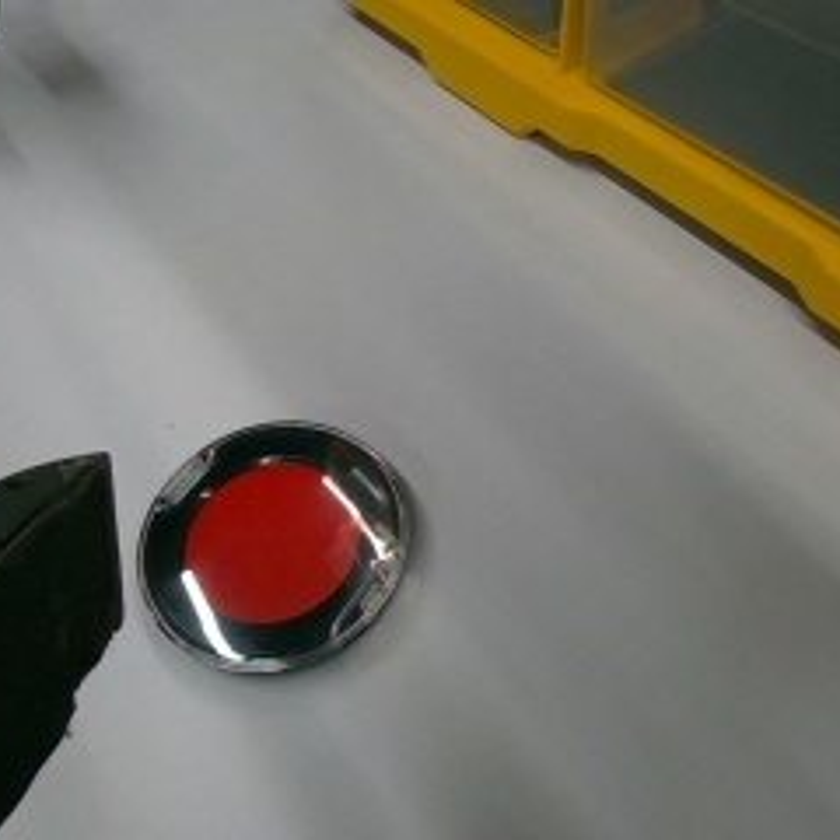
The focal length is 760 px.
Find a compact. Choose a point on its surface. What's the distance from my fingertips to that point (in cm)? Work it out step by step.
Where the fingertips would meet: at (471, 478), depth ≈ 11.2 cm
Compact: at (274, 523), depth ≈ 17.5 cm
Forward = object depth - fingertip depth = 17.5 - 11.2 = 6.3 cm
Right of the fingertips ≈ -4.0 cm
Down from the fingertips ≈ 1.5 cm
Straight-line distance = √(forward² + right² + down²) = √(6.3² + (-4.0)² + 1.5²) = 7.6 cm
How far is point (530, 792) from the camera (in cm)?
14.4
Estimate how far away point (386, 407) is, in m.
0.20
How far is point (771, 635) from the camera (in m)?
0.16
